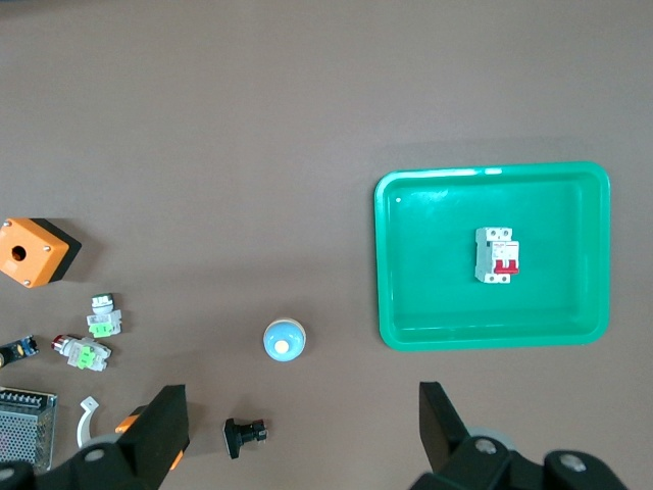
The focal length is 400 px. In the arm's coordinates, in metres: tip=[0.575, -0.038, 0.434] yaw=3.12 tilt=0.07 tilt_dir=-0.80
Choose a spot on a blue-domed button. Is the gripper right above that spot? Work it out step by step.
Blue-domed button: pixel (284, 340)
Where the gripper would land: (333, 266)
Offset right in the image ~ -0.073 m
Offset up in the image ~ -0.105 m
Image right, in the arm's axes = (cos(yaw), sin(yaw)) = (cos(3.12), sin(3.12)) = (-1.000, 0.022)
Image up, in the arm's axes = (-sin(yaw), cos(yaw)) = (-0.022, -1.000)
Move = offset right * image right + offset up * image up = -0.073 * (-1.000, 0.022) + (-0.105) * (-0.022, -1.000) = (0.075, 0.103) m
New position = tip + move = (0.575, -0.038) + (0.075, 0.103) = (0.650, 0.065) m
Length of the move = sqrt(0.075**2 + 0.103**2) = 0.127 m
Lined up (within 0.02 m)? 0.127 >= 0.02, so no
